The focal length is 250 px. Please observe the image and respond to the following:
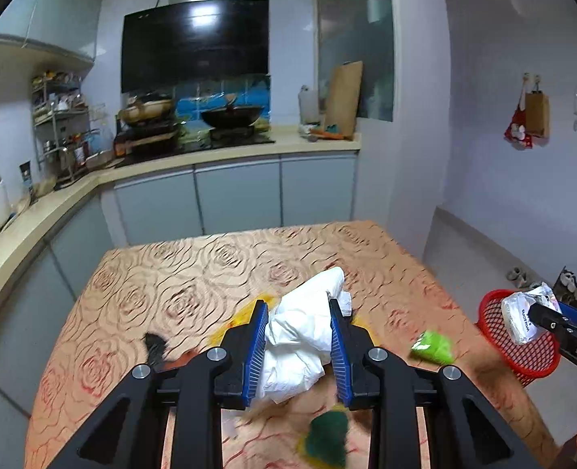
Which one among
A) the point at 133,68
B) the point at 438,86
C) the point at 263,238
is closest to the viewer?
the point at 263,238

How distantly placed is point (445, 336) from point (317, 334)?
11.11 inches

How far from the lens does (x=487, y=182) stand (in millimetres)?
1599

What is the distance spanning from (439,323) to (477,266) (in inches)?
66.28

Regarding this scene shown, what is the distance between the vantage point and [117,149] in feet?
3.71

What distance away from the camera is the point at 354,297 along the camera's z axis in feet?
1.17

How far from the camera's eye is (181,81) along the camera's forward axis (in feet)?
3.60

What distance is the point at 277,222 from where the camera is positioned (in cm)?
116.1

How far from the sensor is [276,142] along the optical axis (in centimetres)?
104.9

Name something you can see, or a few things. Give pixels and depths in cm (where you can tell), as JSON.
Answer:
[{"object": "basket", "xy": [536, 352]}, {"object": "green packet", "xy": [434, 346], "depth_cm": 23.7}, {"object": "crumpled white plastic bag", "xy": [300, 334], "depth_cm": 10.1}, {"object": "green scrubber", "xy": [328, 439], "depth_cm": 15.6}]

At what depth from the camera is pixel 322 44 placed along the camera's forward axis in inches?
47.76

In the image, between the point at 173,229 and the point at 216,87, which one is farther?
the point at 216,87

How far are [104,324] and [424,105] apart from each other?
118.0 centimetres

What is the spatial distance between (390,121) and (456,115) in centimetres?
157.8

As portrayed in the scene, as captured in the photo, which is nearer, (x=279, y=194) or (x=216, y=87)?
(x=279, y=194)

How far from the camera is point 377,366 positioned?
0.07m

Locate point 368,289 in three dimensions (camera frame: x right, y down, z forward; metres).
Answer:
(0.125, 0.085, 0.371)

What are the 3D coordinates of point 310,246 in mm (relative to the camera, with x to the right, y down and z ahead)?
(43, 24, 485)
